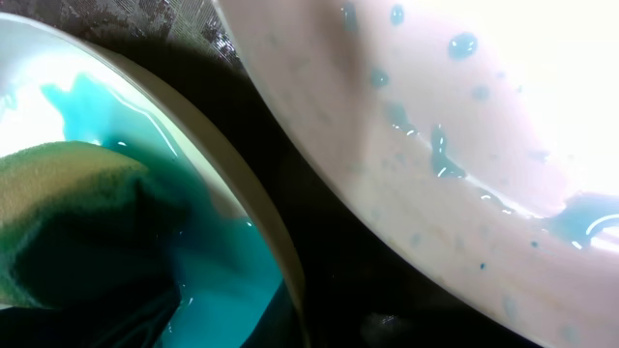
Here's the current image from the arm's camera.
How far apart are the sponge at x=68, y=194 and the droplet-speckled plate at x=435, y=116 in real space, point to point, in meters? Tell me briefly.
Approximately 0.098 m.
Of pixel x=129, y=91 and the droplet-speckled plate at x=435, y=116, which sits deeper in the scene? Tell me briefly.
Pixel x=129, y=91 lies farther out.
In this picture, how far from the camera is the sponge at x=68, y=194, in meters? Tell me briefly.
0.088 m.
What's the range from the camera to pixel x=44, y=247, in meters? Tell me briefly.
Approximately 0.084 m.
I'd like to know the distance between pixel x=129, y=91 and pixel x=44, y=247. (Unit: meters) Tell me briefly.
Approximately 0.049 m.
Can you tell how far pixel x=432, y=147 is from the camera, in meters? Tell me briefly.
0.063 m.
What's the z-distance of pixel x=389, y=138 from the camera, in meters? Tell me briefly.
That's 0.062 m.
